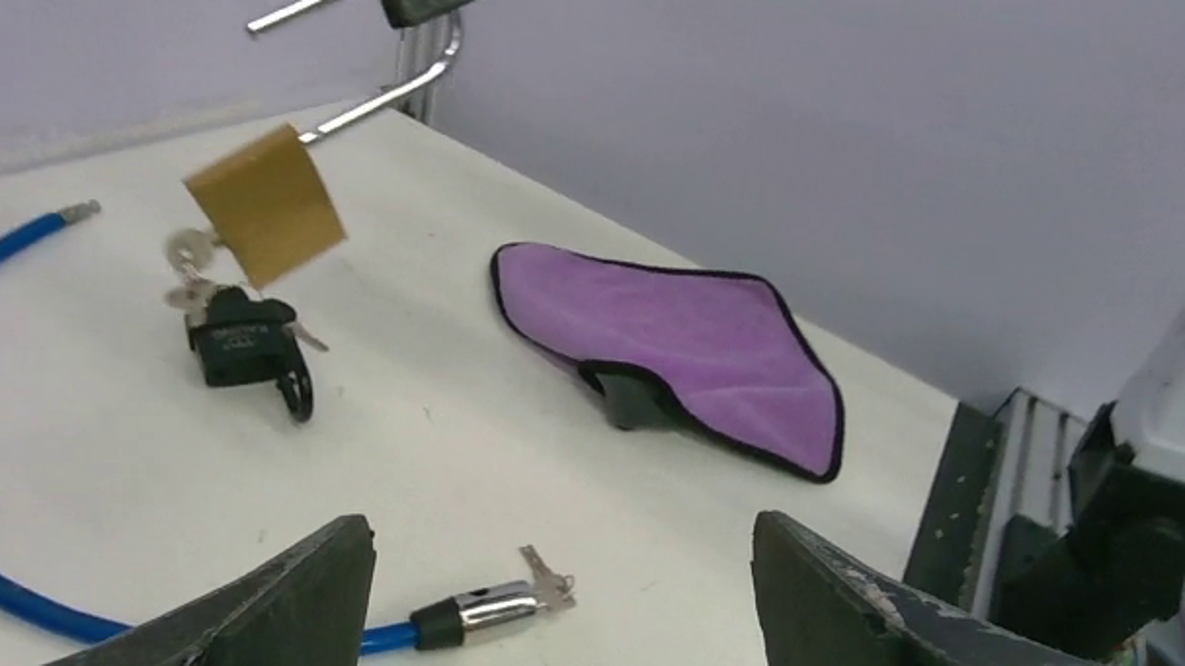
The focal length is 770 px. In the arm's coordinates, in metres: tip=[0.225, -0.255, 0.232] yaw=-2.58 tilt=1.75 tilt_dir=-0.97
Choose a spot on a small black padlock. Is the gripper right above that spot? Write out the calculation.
Small black padlock: at (241, 334)
Going straight down, the gripper lands: below the picture
Offset right in the picture ~ -0.164 m
Offset up in the picture ~ 0.293 m
Picture right, in the arm's axes = (cos(yaw), sin(yaw)) = (cos(-2.58), sin(-2.58)) = (-0.846, -0.533)
Picture up, in the arm's axes = (-sin(yaw), cos(yaw)) = (0.533, -0.846)
Move = offset right * picture right + offset up * picture up = -0.164 * (-0.846, -0.533) + 0.293 * (0.533, -0.846) = (0.295, -0.160) m
Goal = tip + move = (0.225, -0.255) + (0.295, -0.160) = (0.520, -0.415) m
Length of the move = sqrt(0.295**2 + (-0.160)**2) = 0.336 m
Lined up (within 0.02 m)? 0.336 >= 0.02, so no
